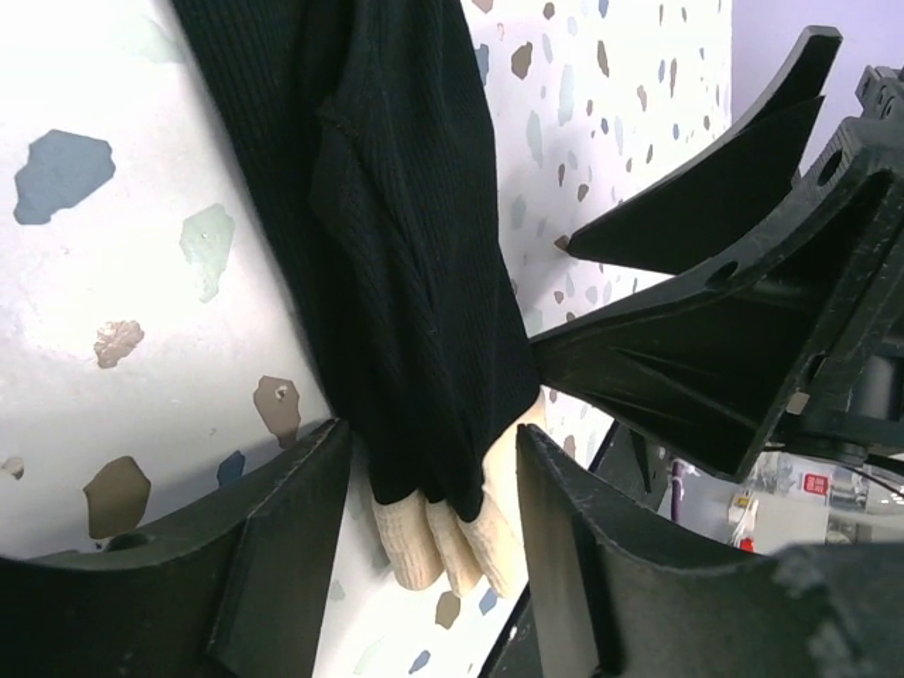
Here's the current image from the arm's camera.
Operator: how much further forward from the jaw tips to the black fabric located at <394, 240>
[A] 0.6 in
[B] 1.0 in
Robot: [B] 1.0 in
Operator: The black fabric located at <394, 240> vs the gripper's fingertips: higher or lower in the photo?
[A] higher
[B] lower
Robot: [A] higher
